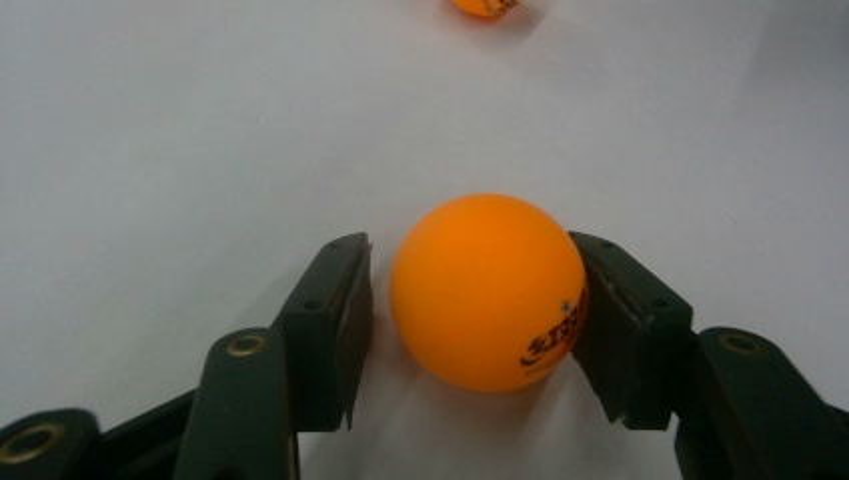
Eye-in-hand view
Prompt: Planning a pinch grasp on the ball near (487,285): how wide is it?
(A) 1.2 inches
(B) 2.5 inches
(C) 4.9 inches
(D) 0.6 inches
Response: A

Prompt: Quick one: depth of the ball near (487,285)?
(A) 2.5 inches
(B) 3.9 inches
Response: A

